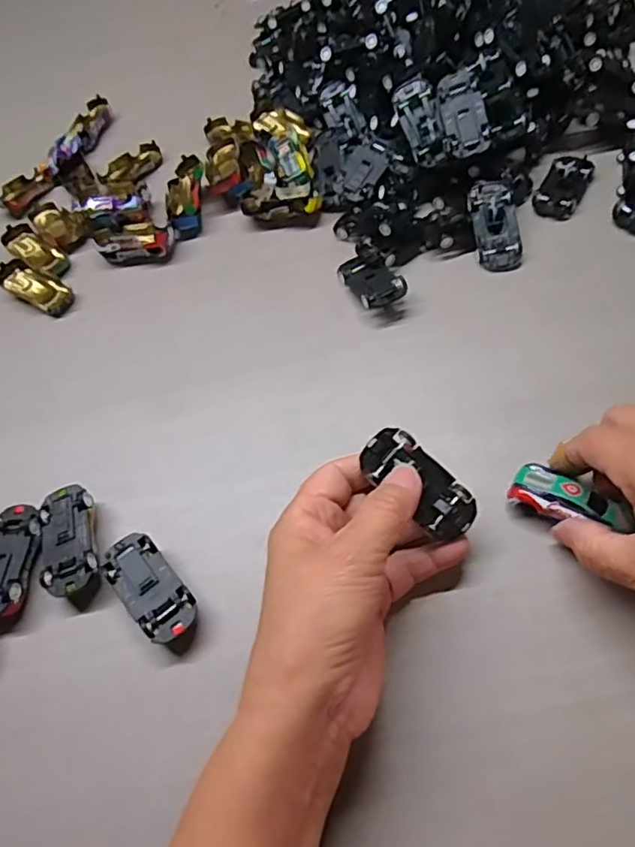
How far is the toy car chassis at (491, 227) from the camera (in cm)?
41.3
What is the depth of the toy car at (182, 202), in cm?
48.3
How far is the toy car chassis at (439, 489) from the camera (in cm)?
29.7
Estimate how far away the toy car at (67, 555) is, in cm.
34.1
